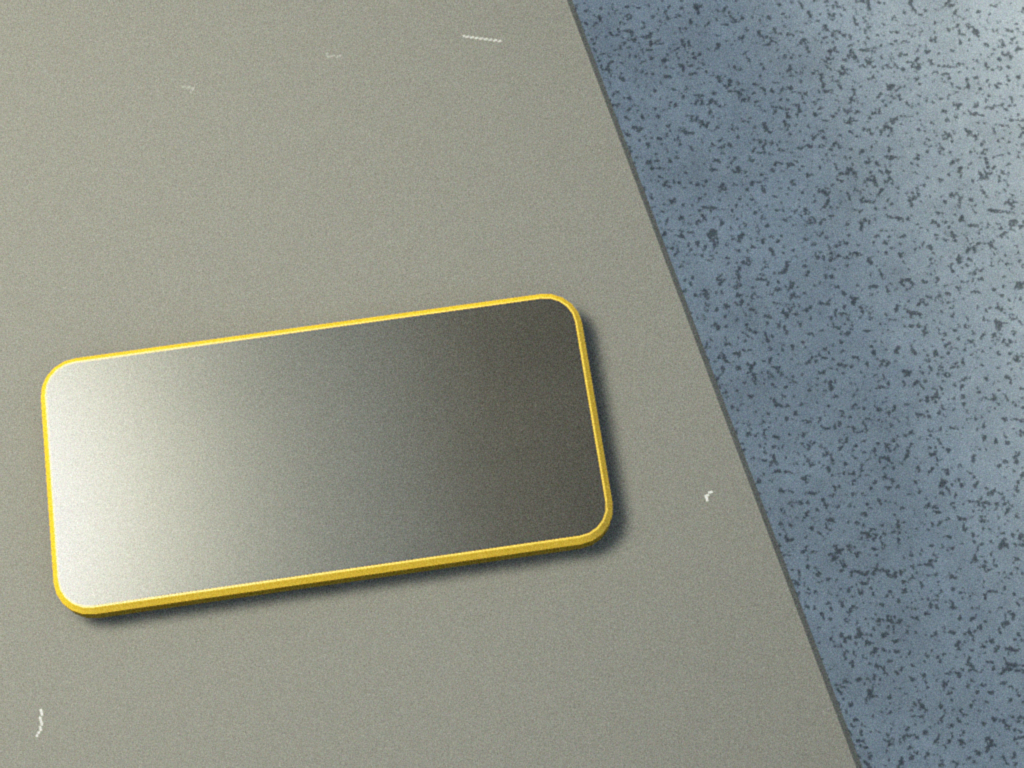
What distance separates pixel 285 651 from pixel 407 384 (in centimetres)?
8.0

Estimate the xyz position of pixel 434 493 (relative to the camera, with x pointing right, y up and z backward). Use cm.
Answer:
(-2.1, -3.0, -52.1)

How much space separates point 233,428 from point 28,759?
10.3cm

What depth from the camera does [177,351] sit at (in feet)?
1.755

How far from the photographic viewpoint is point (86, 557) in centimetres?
51.6

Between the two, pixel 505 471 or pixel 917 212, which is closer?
pixel 505 471

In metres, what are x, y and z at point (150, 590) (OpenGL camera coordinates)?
(-0.097, -0.055, -0.513)

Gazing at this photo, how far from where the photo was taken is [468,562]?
51.9cm

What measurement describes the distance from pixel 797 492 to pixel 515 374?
0.651m

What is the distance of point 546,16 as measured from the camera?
22.77 inches

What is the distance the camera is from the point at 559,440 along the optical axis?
0.526m

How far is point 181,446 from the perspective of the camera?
52.6cm

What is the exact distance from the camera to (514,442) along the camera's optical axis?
52.6 cm

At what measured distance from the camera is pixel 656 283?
550 mm

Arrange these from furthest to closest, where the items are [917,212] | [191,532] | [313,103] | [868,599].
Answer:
[917,212], [868,599], [313,103], [191,532]

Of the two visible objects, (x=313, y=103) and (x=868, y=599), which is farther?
(x=868, y=599)

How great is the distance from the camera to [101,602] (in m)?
0.512

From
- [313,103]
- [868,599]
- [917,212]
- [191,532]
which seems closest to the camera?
[191,532]

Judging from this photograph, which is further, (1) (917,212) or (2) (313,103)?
(1) (917,212)

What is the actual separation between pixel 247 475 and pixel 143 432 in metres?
0.032

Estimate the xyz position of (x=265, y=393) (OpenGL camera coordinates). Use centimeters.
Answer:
(-6.8, -0.3, -53.1)

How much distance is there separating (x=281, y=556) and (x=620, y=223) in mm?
138

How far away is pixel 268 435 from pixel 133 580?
53mm
